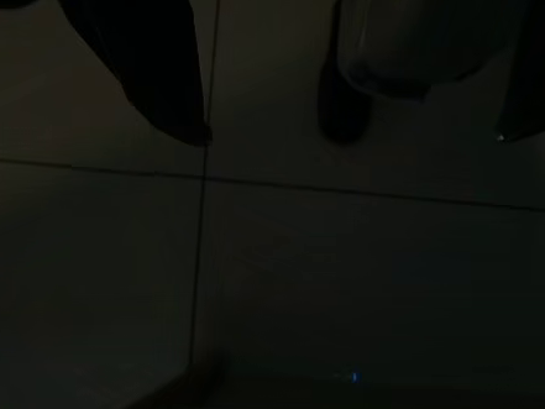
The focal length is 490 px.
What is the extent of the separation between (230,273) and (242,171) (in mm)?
140

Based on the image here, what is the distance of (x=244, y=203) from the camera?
66.1cm

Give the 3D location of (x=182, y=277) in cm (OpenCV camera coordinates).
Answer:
(-11.8, 9.7, 66.3)

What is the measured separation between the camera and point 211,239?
0.670 m

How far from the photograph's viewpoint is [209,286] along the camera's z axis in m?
0.677

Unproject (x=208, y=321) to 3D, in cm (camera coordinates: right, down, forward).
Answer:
(-8.7, 16.1, 68.2)

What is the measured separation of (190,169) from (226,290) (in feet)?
0.560

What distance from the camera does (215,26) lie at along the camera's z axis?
0.626 m

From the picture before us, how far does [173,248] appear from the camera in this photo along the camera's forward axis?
0.660m

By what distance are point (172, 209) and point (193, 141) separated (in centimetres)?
56.1

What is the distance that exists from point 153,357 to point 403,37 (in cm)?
57.1

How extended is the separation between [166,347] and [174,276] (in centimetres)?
9.9

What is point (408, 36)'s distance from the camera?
241mm

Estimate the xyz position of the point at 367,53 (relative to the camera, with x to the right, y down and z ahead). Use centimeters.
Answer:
(5.9, -9.3, 29.6)

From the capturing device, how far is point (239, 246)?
66.8 cm

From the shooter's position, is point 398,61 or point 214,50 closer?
point 398,61

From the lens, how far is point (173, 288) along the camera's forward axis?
66.6 cm

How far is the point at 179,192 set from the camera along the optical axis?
2.134 ft

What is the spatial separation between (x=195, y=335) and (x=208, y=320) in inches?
1.08
